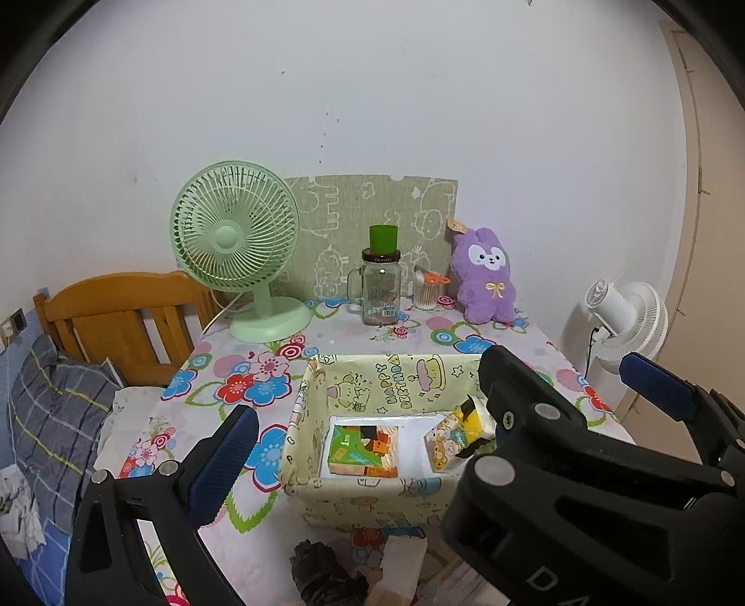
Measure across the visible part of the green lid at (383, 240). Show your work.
Physical size ≈ 5.4 cm
Endpoints: (383, 224), (383, 254)
Size in pixels = 254 - 224 = 30 px
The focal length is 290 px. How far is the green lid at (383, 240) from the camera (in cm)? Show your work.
Distance = focal length * physical size / size in pixels = 290 * 5.4 / 30 = 52.2 cm
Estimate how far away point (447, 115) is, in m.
0.484
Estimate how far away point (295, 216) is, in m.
0.395
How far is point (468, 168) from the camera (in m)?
0.548
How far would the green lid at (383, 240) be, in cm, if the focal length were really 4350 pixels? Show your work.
Distance = focal length * physical size / size in pixels = 4350 * 5.4 / 30 = 783.0 cm
